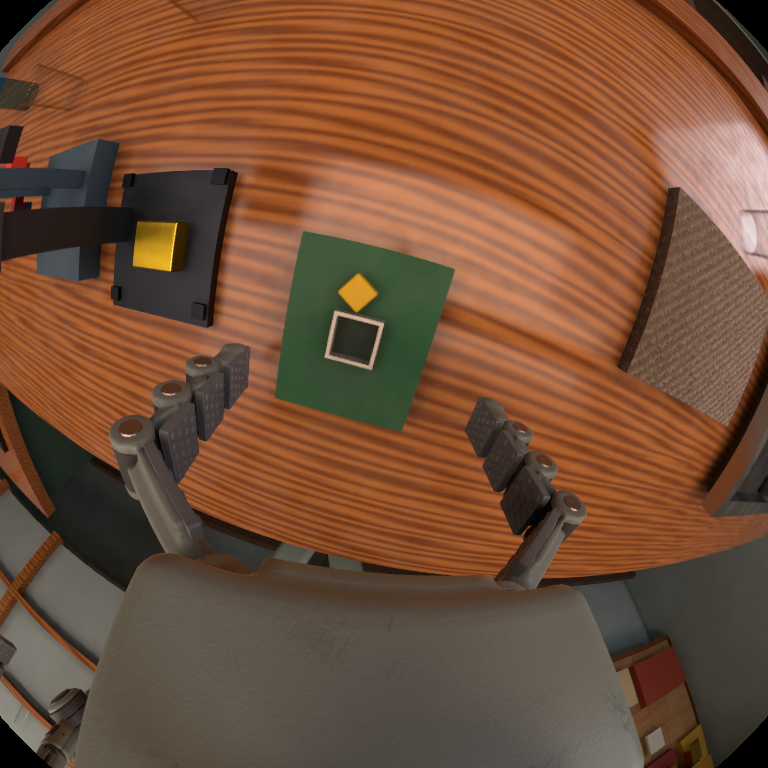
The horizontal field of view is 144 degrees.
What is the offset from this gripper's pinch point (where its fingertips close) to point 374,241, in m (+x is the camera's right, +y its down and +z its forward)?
(0.001, -0.128, 0.099)

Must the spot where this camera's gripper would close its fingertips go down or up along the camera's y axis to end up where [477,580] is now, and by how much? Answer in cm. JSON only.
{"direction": "down", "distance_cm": 3.4}

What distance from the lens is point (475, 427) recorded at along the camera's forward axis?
0.496ft

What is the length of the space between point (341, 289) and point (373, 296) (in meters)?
0.026

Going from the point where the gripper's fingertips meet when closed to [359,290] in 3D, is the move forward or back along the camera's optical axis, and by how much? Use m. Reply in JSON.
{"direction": "forward", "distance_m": 0.086}

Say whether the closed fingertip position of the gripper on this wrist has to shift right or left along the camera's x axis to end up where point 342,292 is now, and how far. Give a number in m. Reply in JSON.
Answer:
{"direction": "left", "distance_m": 0.024}

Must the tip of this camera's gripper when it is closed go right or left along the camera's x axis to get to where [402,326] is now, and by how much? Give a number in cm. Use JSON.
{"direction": "right", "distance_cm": 2.5}

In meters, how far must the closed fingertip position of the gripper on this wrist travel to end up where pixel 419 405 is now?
0.167

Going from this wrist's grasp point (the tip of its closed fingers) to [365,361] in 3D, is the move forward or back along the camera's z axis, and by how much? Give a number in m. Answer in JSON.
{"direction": "forward", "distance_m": 0.118}

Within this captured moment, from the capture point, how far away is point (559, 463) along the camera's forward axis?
1.090ft

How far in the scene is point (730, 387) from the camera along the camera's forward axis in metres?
0.251

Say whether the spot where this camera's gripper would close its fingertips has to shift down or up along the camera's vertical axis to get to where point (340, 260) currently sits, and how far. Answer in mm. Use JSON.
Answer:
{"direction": "up", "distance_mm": 105}

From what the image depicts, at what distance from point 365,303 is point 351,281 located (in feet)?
0.069

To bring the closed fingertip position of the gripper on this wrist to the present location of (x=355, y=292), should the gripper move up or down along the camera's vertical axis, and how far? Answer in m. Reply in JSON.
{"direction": "up", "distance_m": 0.077}

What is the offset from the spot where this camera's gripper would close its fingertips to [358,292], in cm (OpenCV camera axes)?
(-1.1, -7.7, 8.7)

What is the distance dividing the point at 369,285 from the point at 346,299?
0.86 inches

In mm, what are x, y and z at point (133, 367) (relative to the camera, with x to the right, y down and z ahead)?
(-334, -22, 312)

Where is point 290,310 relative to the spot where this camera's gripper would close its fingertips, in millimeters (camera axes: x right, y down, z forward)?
(-72, -68, 105)

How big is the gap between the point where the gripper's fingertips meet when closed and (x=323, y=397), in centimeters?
14.6

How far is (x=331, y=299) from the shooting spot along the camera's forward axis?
24.9 centimetres
